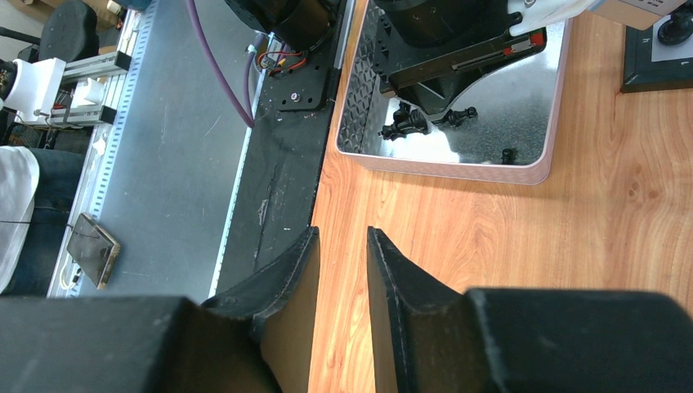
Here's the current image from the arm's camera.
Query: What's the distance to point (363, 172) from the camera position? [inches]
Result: About 14.1 in from the camera.
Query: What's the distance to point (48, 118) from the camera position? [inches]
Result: About 30.6 in from the camera.
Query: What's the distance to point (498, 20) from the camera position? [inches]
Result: About 7.3 in from the camera.
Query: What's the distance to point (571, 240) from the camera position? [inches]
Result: About 10.0 in from the camera.
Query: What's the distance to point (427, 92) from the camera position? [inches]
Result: About 10.3 in from the camera.
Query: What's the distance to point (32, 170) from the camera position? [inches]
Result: About 32.7 in from the camera.
